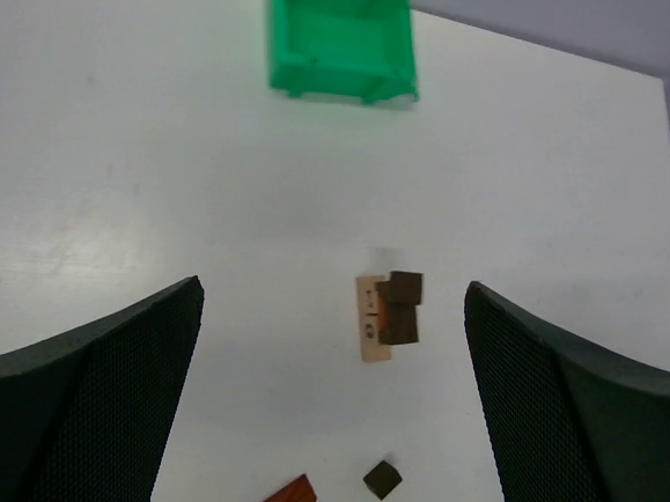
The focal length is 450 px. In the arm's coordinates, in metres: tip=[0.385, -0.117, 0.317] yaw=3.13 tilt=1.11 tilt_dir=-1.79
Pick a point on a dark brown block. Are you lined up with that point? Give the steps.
Dark brown block: pixel (382, 478)
Spot straight below the gripper: (217, 305)
Error right in the image ≈ 0.170 m
Error up in the image ≈ -0.168 m
Image right, in the arm's axes = (cos(yaw), sin(yaw)) = (cos(3.13), sin(3.13)) = (-1.000, 0.012)
Image up, in the arm's axes = (-sin(yaw), cos(yaw)) = (-0.012, -1.000)
Move = error right · image right + error up · image up = 0.170 · (-1.000, 0.012) + (-0.168) · (-0.012, -1.000) = (-0.168, 0.170) m
Target = tip + move = (0.385, -0.117) + (-0.168, 0.170) = (0.217, 0.053) m
Length of the move = √((-0.168)² + 0.170²) = 0.239 m
Lined up (within 0.02 m)? 0.239 ≥ 0.02, so no
